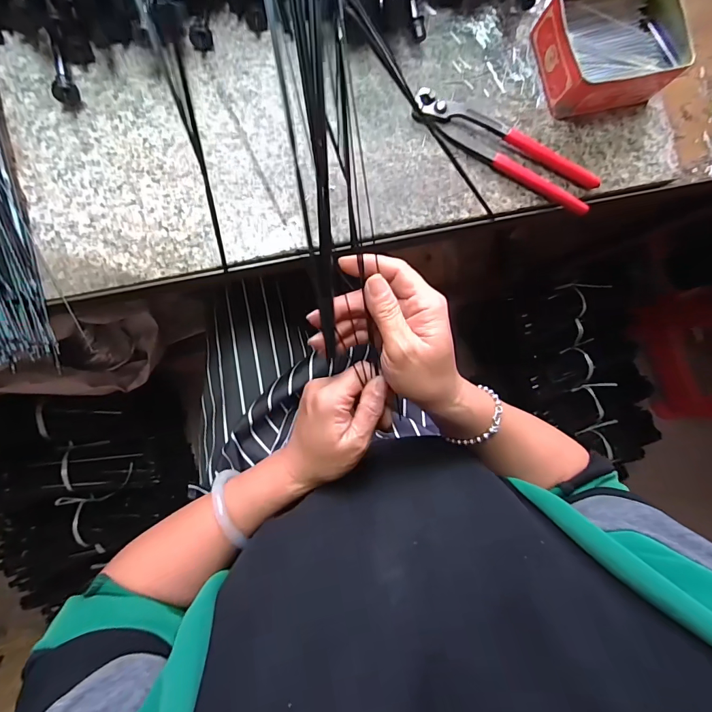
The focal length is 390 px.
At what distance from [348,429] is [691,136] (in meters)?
0.52

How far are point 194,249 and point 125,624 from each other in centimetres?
30.0

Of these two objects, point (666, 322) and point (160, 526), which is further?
point (666, 322)

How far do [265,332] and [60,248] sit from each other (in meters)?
0.23

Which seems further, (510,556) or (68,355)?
(68,355)

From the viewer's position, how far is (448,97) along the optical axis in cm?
38.2

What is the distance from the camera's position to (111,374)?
76.1 centimetres

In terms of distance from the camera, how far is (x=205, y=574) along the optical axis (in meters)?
0.30

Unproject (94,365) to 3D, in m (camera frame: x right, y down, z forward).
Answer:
(-0.497, 0.019, 0.737)

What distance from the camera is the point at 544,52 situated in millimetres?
380

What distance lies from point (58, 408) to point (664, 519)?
1000mm

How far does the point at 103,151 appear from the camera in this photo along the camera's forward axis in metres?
0.35

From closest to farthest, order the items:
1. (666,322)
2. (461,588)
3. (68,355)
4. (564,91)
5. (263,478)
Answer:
(461,588) < (263,478) < (564,91) < (68,355) < (666,322)

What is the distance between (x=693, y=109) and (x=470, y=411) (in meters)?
0.46

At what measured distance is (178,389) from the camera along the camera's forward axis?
34.67 inches

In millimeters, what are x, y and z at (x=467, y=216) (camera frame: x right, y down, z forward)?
(109, -138, 381)

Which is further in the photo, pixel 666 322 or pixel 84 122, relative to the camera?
pixel 666 322

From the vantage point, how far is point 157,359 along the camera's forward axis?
81.7 centimetres

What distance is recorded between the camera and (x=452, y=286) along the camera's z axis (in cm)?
113.7

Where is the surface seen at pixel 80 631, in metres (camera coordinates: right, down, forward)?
(-0.196, 0.196, 0.275)

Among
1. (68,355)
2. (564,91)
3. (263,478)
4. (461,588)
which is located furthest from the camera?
(68,355)

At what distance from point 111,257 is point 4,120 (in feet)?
0.48

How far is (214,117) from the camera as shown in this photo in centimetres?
35.9
